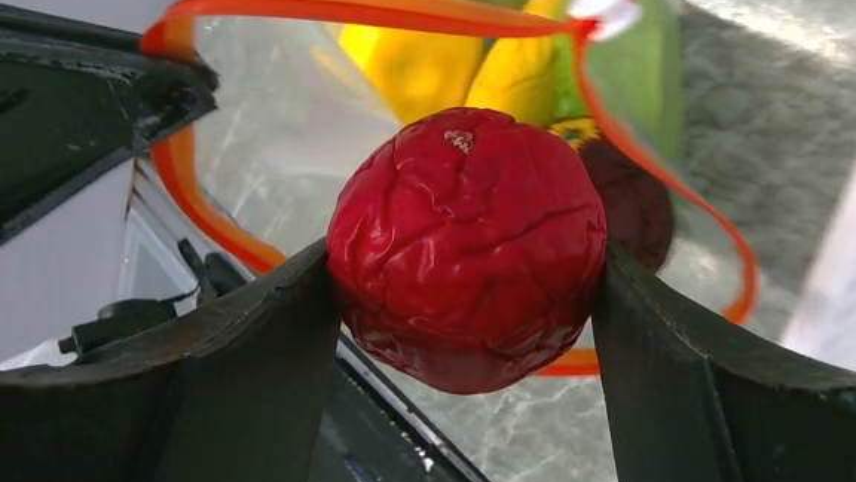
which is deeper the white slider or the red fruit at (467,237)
The white slider is the more distant one.
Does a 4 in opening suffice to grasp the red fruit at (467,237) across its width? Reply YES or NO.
YES.
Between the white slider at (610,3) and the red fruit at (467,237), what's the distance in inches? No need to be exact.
roughly 3 in
